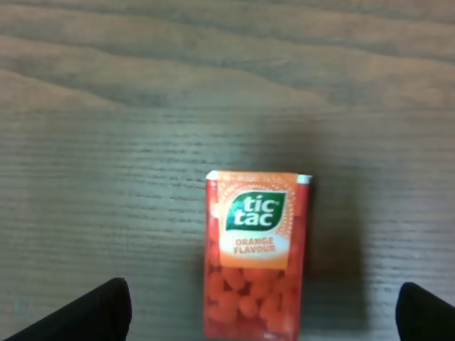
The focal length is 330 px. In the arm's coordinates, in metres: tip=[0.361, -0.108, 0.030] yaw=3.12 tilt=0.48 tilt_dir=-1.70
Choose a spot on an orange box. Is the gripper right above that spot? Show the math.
Orange box: pixel (257, 257)
Going straight down, the gripper lands at: (258, 281)
Gap right in the picture ≈ 0.000 m
Gap up in the picture ≈ 0.009 m
Picture right, in the arm's axes = (cos(yaw), sin(yaw)) = (cos(3.12), sin(3.12)) = (-1.000, 0.022)
Picture up, in the arm's axes = (-sin(yaw), cos(yaw)) = (-0.022, -1.000)
Move = gap right × picture right + gap up × picture up = 0.000 × (-1.000, 0.022) + 0.009 × (-0.022, -1.000) = (0.000, -0.009) m
Target = tip + move = (0.361, -0.108) + (0.000, -0.009) = (0.361, -0.117) m
Length of the move = √(0.000² + (-0.009)²) = 0.009 m
Lined up (within 0.02 m)? 0.009 < 0.02, so yes
